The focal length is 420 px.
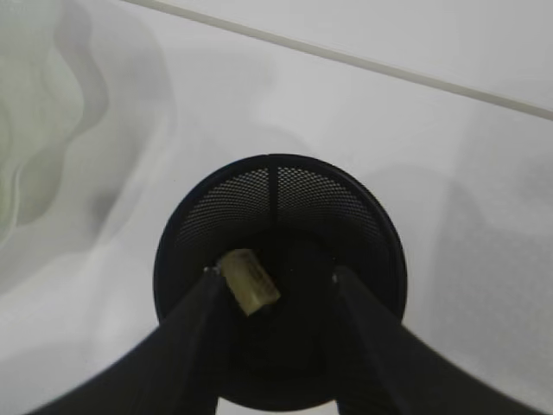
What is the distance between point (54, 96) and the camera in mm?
251

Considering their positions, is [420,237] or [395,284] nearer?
[395,284]

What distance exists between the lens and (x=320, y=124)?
10.45 inches

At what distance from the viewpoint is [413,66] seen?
0.277 m

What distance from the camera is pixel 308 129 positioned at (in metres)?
0.265

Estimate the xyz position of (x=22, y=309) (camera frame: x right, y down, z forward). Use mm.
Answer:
(-139, 65, 233)

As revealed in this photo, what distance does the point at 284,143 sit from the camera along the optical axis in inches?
10.30

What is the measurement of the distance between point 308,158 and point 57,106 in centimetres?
17.9

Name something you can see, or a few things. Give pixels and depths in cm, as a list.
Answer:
- holder [276,168]: 15.8 cm
- pale eraser [250,279]: 22.0 cm

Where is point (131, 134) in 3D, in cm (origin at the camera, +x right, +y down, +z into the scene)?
(-9.2, -3.6, 26.8)

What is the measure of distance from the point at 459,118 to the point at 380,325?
21.2 centimetres

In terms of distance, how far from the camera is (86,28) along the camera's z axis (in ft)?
0.972

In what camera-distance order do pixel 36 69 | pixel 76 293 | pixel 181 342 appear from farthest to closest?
pixel 36 69, pixel 76 293, pixel 181 342

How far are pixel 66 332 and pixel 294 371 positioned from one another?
12.3 centimetres

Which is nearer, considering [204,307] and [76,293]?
[204,307]

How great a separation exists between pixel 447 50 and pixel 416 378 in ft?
0.854

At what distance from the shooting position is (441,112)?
0.265 m

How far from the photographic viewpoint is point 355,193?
0.148m
